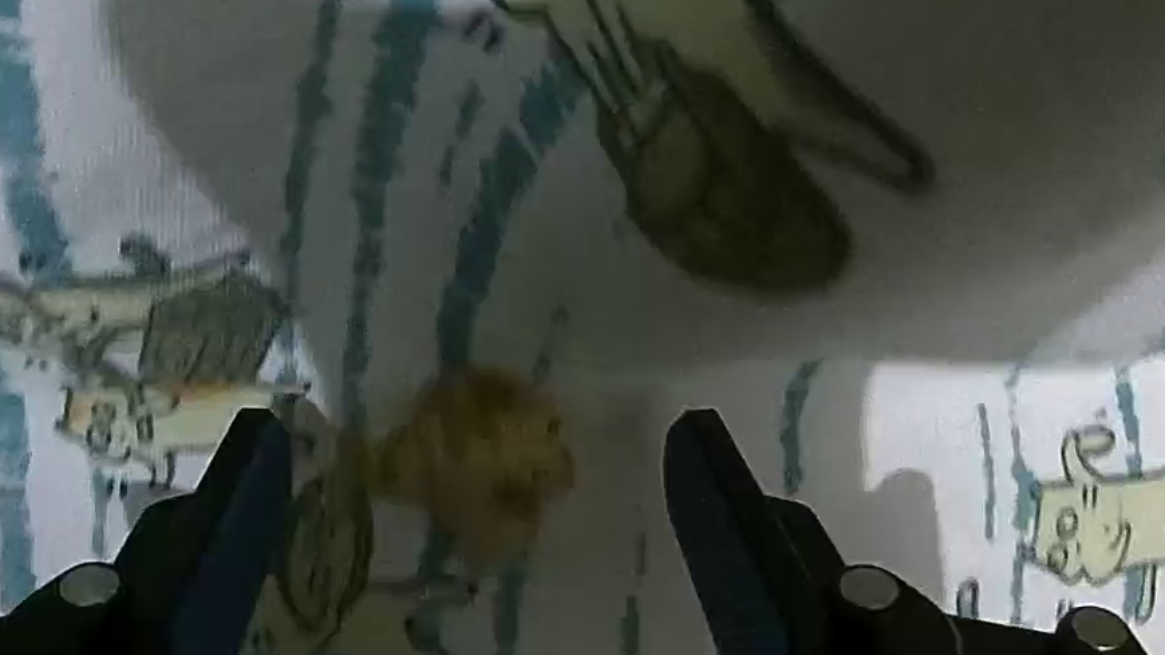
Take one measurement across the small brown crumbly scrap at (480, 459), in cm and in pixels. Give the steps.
Real span ≈ 2.9 cm
Opposite edges: (412, 403), (544, 511)
Span in the image = √((544 - 412)² + (511 - 403)²) = 171 px
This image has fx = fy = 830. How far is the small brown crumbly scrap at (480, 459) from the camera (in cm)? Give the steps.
Depth = focal length × real span / span in the image = 830 × 2.9 / 171 = 14.1 cm
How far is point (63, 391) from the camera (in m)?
0.122
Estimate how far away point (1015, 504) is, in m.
0.125
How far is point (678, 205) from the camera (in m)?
0.069
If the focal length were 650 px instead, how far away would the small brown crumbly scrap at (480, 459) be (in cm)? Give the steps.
Depth = focal length × real span / span in the image = 650 × 2.9 / 171 = 11.0 cm
